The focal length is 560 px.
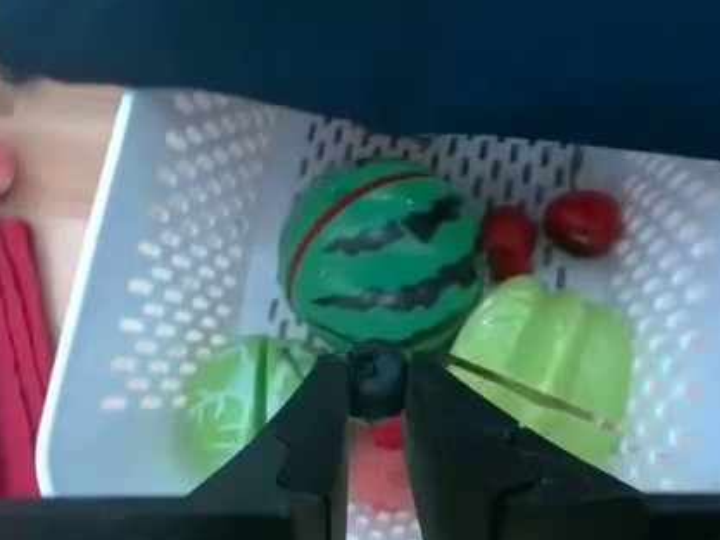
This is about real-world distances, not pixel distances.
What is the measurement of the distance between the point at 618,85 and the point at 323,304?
8.7 cm

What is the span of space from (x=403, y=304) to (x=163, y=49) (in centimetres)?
9.0

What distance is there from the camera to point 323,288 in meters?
0.154

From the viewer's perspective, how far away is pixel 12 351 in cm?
21.9

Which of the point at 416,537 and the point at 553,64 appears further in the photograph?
the point at 416,537

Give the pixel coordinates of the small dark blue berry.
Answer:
[373, 376]

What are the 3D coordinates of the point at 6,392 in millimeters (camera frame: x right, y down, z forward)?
(-144, 50, 215)

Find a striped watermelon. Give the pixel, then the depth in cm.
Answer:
(385, 259), 14.8 cm

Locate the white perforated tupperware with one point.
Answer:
(164, 314)

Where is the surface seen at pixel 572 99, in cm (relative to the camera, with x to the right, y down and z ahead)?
(4.6, -3.7, 12.7)

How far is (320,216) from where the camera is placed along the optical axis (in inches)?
6.07

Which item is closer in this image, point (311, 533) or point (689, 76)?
point (311, 533)

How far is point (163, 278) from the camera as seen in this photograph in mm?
163

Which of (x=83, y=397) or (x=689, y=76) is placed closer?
(x=689, y=76)

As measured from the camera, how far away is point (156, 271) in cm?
15.8

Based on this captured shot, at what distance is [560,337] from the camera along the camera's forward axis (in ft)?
0.507

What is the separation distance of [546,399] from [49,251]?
0.206m

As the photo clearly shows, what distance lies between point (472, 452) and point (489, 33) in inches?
3.91

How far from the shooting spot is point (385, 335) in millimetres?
155

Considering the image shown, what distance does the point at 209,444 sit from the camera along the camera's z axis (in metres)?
0.162
